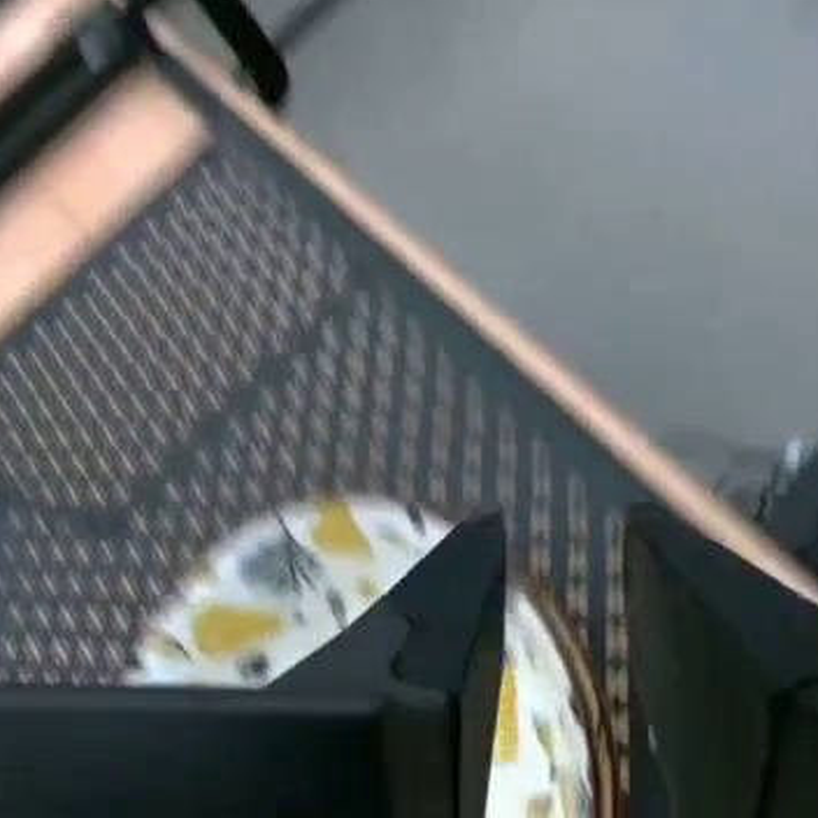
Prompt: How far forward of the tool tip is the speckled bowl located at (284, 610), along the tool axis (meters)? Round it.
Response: 0.10 m

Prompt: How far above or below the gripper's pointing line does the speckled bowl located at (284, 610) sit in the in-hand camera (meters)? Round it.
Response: Down by 0.09 m

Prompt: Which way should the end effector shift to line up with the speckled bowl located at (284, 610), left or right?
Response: Left

